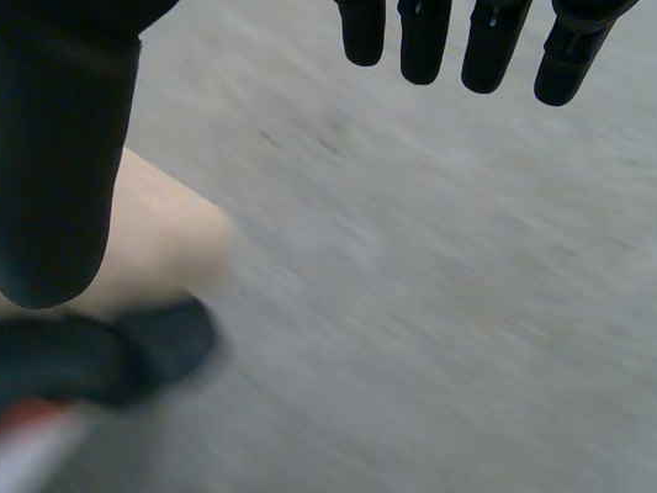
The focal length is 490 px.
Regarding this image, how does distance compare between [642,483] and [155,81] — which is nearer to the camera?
[155,81]

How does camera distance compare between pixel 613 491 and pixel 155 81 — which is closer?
pixel 155 81

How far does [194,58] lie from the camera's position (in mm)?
597

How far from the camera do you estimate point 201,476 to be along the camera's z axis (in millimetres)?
696

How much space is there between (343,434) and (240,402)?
0.505 ft

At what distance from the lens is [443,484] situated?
71.8 centimetres

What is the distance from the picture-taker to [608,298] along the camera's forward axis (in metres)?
0.679

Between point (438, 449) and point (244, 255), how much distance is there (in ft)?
1.312

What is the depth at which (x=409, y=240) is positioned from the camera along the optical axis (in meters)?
0.652

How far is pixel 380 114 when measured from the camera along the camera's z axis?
2.035 ft

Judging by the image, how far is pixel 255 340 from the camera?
66.5 centimetres

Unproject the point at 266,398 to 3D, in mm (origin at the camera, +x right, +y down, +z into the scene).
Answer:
(-86, 214, 680)

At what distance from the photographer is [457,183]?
64.1cm

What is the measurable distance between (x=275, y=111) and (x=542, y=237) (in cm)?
39.5

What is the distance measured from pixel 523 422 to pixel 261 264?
447 mm

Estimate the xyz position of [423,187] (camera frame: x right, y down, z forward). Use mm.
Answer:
(125, -77, 640)

